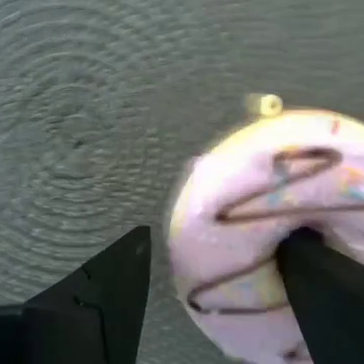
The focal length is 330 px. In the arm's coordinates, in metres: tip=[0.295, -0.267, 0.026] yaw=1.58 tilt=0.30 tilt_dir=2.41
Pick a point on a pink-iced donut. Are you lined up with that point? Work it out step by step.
Pink-iced donut: pixel (348, 192)
Where the gripper would land: (219, 242)
Offset right in the image ≈ 0.035 m
Offset up in the image ≈ 0.018 m
Image right, in the arm's axes = (cos(yaw), sin(yaw)) = (cos(1.58), sin(1.58)) = (-0.009, 1.000)
Image up, in the arm's axes = (-sin(yaw), cos(yaw)) = (-1.000, -0.009)
Move = offset right × image right + offset up × image up = 0.035 × (-0.009, 1.000) + 0.018 × (-1.000, -0.009) = (-0.018, 0.035) m
Target = tip + move = (0.295, -0.267) + (-0.018, 0.035) = (0.277, -0.232) m
Distance to move = √((-0.018)² + 0.035²) = 0.039 m
Lined up (within 0.02 m)? 0.039 ≥ 0.02, so no
